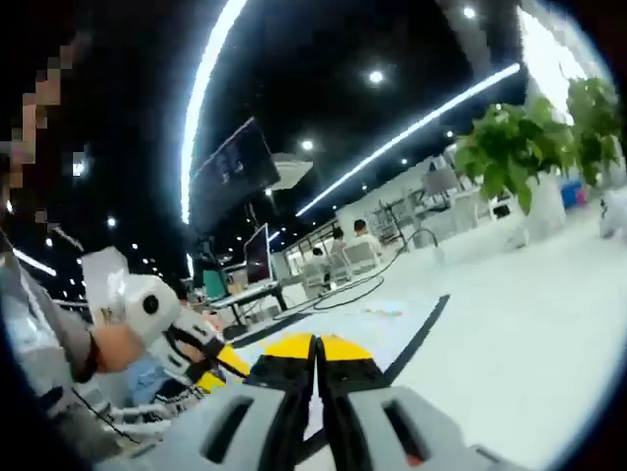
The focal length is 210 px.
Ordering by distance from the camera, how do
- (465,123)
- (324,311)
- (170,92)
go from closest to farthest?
(324,311) → (170,92) → (465,123)

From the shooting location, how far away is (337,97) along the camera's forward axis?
2.546 m

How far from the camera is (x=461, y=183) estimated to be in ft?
12.932

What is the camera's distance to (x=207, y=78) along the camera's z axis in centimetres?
120.7

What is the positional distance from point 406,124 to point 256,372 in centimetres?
455.6

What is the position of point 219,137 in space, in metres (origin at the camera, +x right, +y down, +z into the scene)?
(-1.405, -1.460, 2.626)

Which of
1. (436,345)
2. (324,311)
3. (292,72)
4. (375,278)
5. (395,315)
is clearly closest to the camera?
(436,345)

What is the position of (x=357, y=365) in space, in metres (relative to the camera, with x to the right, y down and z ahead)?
(0.018, 0.054, 0.072)

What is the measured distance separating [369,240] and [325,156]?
2116mm

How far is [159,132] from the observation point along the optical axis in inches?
72.54

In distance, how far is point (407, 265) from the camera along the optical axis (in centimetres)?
76.3

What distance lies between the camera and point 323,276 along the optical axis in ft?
15.035

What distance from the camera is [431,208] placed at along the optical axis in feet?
15.891

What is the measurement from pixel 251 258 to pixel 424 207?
208.53 inches

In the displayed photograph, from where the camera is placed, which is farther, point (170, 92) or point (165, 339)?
point (170, 92)

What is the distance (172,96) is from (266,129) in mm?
1603

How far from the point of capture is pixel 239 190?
0.906 meters

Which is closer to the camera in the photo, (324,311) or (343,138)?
(324,311)

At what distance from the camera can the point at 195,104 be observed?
141.0cm

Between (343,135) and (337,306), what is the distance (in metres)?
3.685

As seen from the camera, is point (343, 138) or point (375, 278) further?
point (343, 138)

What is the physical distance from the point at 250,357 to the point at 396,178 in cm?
620.9

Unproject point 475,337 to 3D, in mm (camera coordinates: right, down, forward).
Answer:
(159, 100, 139)
